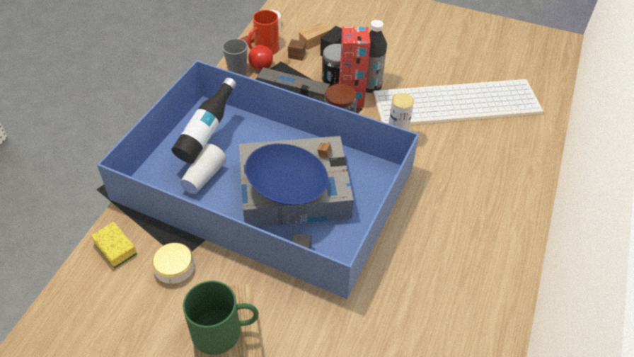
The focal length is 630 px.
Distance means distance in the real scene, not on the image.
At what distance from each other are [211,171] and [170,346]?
42.0 centimetres

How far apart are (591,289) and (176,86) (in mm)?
1060

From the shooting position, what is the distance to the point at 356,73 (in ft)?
5.179

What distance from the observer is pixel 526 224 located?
142.6cm

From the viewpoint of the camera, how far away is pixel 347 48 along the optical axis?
1.520 meters

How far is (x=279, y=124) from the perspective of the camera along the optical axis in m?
1.618

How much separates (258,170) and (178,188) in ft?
0.720

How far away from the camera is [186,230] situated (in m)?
1.391

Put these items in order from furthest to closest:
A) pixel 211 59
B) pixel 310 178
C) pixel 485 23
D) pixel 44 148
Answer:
pixel 211 59 → pixel 44 148 → pixel 485 23 → pixel 310 178

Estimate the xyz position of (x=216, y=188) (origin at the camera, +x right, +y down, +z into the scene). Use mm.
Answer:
(-236, 24, 1473)

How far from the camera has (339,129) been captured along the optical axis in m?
1.537

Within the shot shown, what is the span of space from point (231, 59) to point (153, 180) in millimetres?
408

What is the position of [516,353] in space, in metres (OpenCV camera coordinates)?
(0.390, 0.341, 1.221)

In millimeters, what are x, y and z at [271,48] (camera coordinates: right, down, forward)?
(-130, -371, 1790)

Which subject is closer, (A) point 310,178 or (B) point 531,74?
(A) point 310,178

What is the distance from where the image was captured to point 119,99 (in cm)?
270.4

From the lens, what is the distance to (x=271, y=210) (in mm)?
1364

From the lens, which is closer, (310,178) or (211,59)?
(310,178)

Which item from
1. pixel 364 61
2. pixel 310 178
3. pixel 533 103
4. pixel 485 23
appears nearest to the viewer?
pixel 310 178

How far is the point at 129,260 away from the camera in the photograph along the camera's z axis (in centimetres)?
134.6

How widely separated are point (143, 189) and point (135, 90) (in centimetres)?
151.7

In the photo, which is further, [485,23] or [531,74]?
[485,23]

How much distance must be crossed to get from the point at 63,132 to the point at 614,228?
88.88 inches
